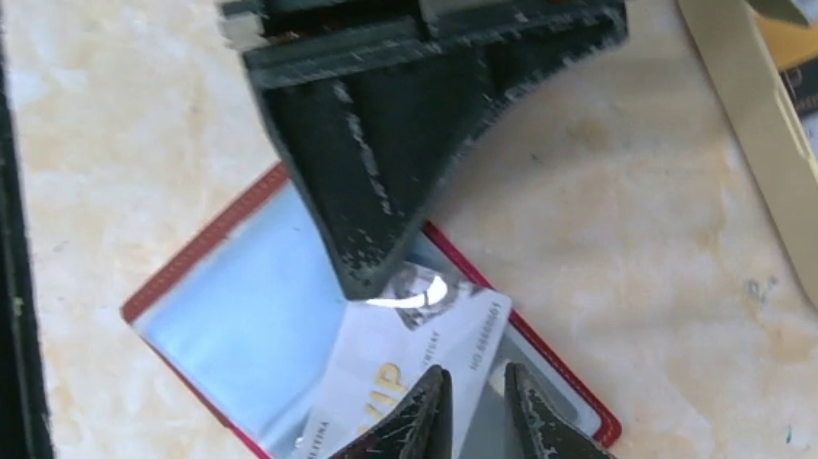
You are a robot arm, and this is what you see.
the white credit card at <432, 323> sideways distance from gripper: 0.018 m left
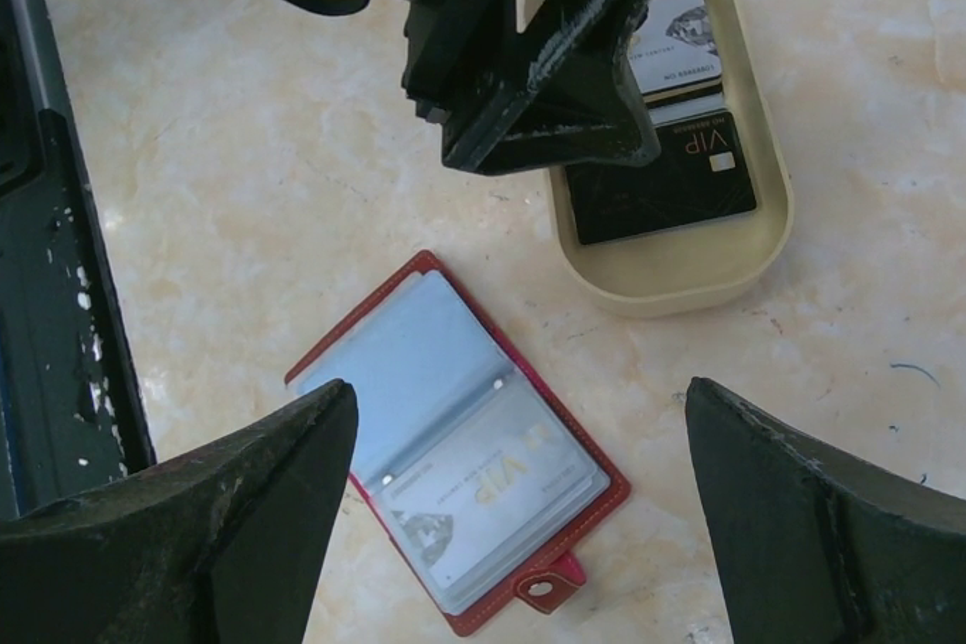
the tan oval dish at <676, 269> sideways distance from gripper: 0.071 m right
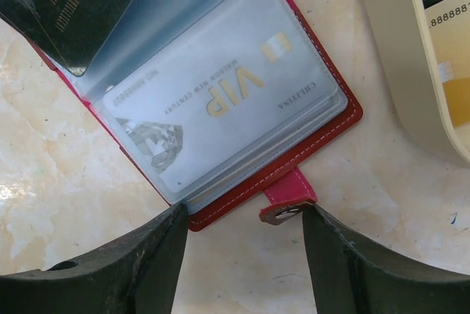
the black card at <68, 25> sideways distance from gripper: 0.064 m left
